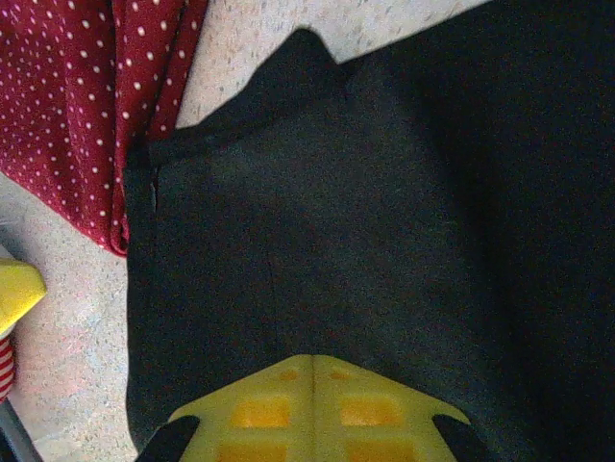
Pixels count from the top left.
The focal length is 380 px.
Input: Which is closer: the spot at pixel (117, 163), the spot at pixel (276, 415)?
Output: the spot at pixel (276, 415)
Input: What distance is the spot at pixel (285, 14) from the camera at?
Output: 0.187 meters
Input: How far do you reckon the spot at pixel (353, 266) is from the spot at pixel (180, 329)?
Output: 0.106 meters
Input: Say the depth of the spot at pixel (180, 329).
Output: 0.193 meters
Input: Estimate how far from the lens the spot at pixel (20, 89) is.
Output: 0.307 meters
